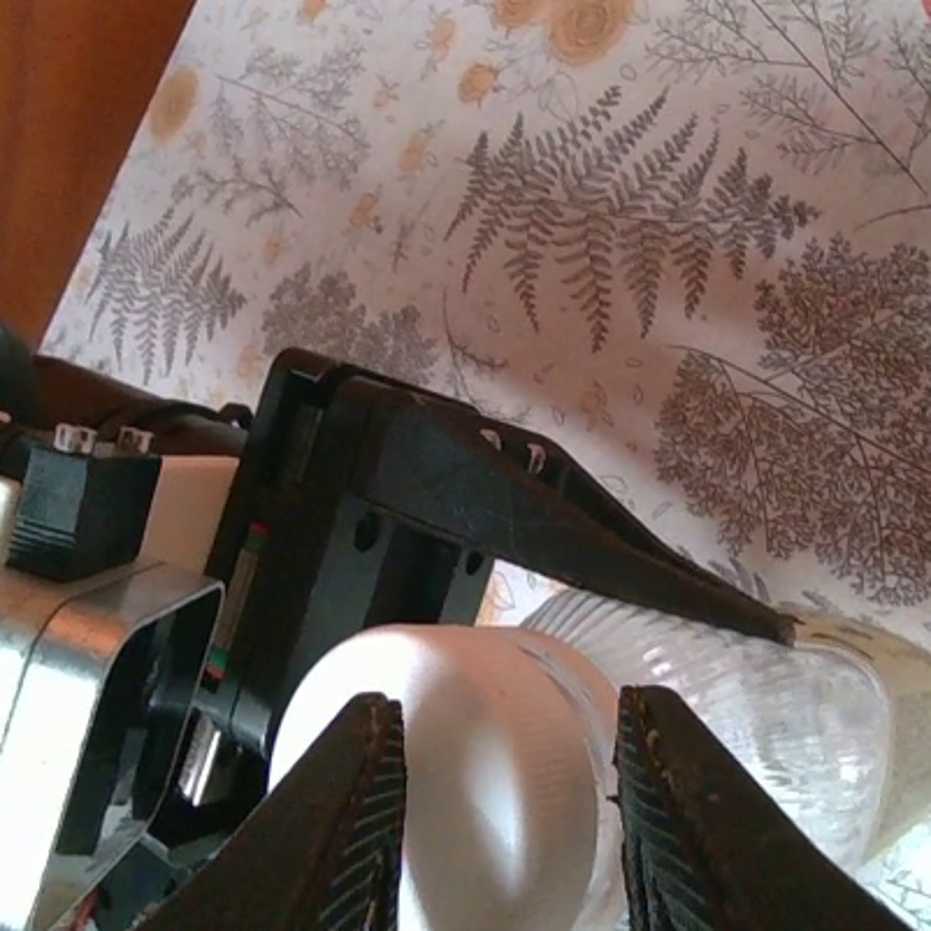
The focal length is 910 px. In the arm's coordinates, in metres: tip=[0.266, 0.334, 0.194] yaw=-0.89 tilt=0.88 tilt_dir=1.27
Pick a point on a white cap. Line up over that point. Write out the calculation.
White cap: pixel (511, 874)
Going straight down, the gripper lands at: (517, 733)
Error right in the image ≈ 0.003 m
Error up in the image ≈ -0.012 m
Image right, in the arm's axes = (cos(yaw), sin(yaw)) = (cos(-0.89), sin(-0.89)) = (0.629, -0.777)
Image up, in the arm's axes = (-sin(yaw), cos(yaw)) = (0.777, 0.629)
Move = error right × image right + error up × image up = 0.003 × (0.629, -0.777) + (-0.012) × (0.777, 0.629) = (-0.007, -0.010) m
New position = tip + move = (0.266, 0.334) + (-0.007, -0.010) = (0.259, 0.324) m
Distance to move = √((-0.007)² + (-0.010)²) = 0.012 m
Lined up already (within 0.02 m)? 0.012 < 0.02, so yes
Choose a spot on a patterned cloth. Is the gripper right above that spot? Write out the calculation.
Patterned cloth: pixel (611, 154)
Going straight down, the gripper lands at: (517, 733)
Error right in the image ≈ -0.085 m, ignoring height (the point only appears right of the landing spot because of the viewpoint)
Error up in the image ≈ 0.189 m
Image right, in the arm's axes = (cos(yaw), sin(yaw)) = (cos(-0.89), sin(-0.89)) = (0.629, -0.777)
Image up, in the arm's axes = (-sin(yaw), cos(yaw)) = (0.777, 0.629)
Move = error right × image right + error up × image up = -0.085 × (0.629, -0.777) + 0.189 × (0.777, 0.629) = (0.093, 0.185) m
New position = tip + move = (0.266, 0.334) + (0.093, 0.185) = (0.359, 0.519) m
Distance to move = √(0.093² + 0.185²) = 0.207 m
Lined up (within 0.02 m)? 0.207 ≥ 0.02, so no
